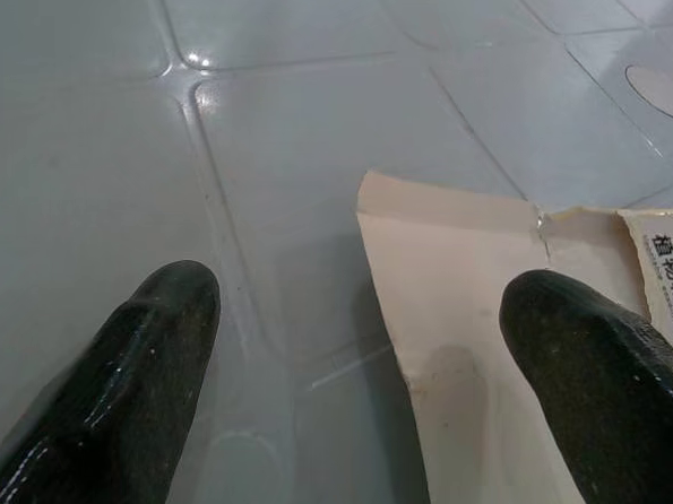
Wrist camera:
Input: Which is at a greater distance from the camera, the point at x=307, y=84 or the point at x=44, y=187?
Output: The point at x=307, y=84.
Input: Which has more distance from the camera: the point at x=483, y=28 or the point at x=449, y=424?
Output: The point at x=483, y=28.
Input: Is the point at x=586, y=89 less than 5 in from the camera? (Y/N)
Output: N.
Input: The point at x=174, y=105 or the point at x=413, y=270: which one is nearer the camera?
Output: The point at x=413, y=270.
Input: What is the true 3D distance from the point at x=307, y=84 to the point at x=449, y=424 (inches)? A rough figure will do.
Output: About 5 in.
